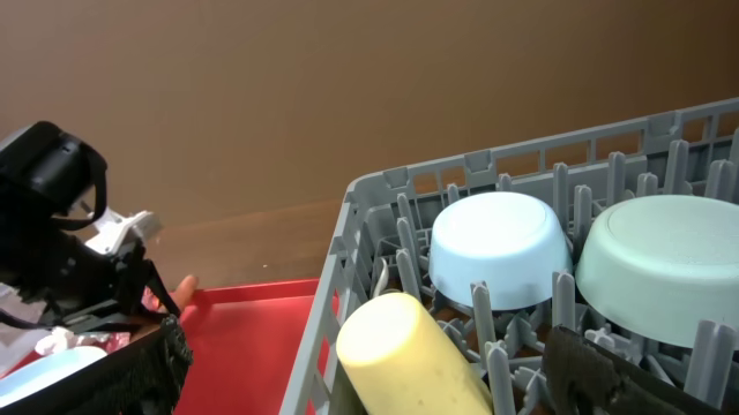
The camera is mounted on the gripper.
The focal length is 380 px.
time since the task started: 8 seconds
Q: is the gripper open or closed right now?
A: the gripper is open, with its two dark fingers spread wide apart.
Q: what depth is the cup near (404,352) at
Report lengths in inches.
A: 7.8
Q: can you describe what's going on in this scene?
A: a grey dish rack holds upside-down dishes in pale blue, pale green and yellow. to the left there's a red surface and a black device with a hand near it, and dark gripper fingers show at the bottom. a plain brown wall fills the background.
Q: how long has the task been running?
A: 8 seconds
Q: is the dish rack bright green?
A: no, the dish rack is grey.
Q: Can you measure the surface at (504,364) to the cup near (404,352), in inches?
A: 2.2
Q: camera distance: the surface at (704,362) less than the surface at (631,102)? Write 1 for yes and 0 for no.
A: 1
